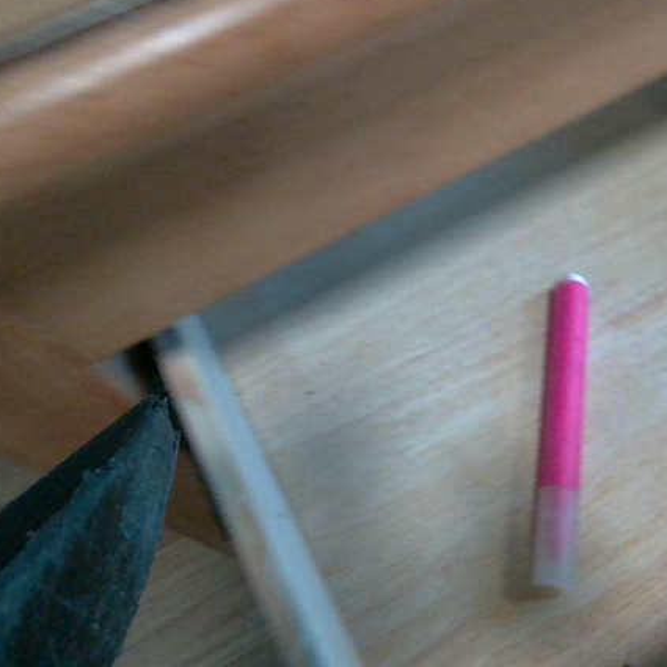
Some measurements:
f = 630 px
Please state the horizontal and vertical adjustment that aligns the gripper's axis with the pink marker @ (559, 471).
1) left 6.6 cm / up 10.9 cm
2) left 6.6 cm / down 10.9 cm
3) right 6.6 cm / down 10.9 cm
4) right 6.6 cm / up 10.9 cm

3

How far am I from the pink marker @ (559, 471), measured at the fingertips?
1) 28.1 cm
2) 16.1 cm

2

